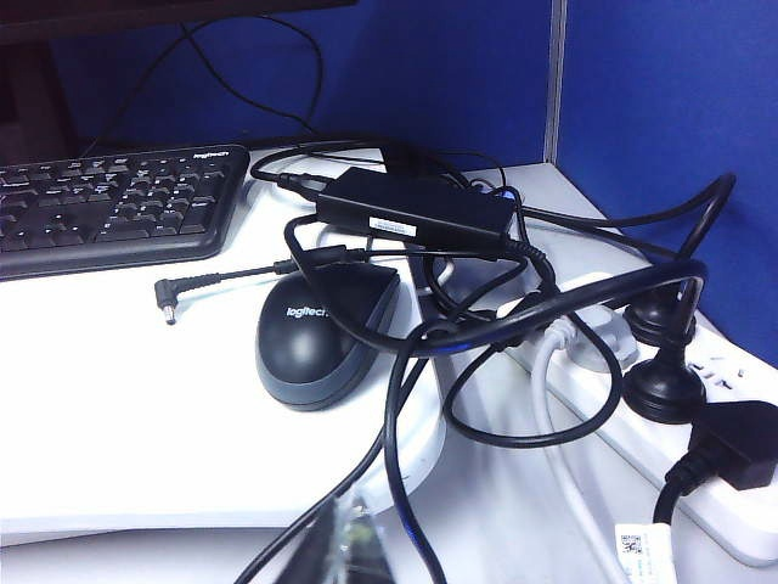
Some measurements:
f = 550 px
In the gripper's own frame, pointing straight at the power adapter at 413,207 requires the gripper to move down.
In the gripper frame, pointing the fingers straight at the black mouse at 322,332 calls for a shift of 1.0 inches to the left and 2.4 inches down.
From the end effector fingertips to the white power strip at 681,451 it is 7.7 inches.
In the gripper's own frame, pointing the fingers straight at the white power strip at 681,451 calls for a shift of 5.1 inches to the right and 4.0 inches down.
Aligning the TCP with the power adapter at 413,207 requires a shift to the right.
